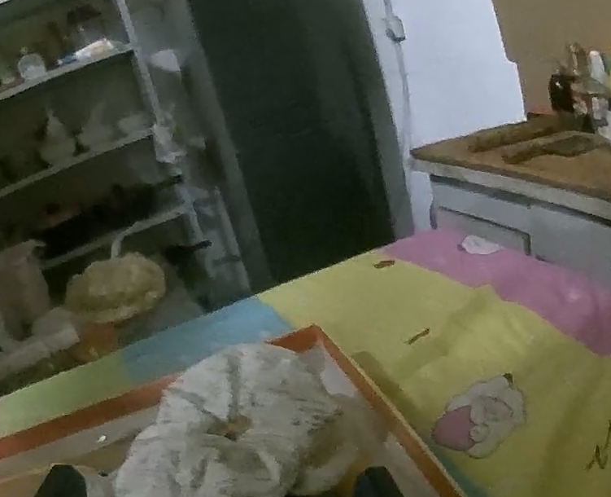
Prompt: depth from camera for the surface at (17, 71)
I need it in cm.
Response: 182.8cm.

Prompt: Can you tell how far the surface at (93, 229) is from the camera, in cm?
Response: 189.0cm.

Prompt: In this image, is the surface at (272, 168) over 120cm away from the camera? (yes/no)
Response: Yes.

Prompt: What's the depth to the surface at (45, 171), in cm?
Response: 172.2cm.

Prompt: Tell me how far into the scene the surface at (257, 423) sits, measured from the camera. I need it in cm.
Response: 17.8cm.

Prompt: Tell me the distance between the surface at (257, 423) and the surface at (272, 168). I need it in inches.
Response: 70.8in.

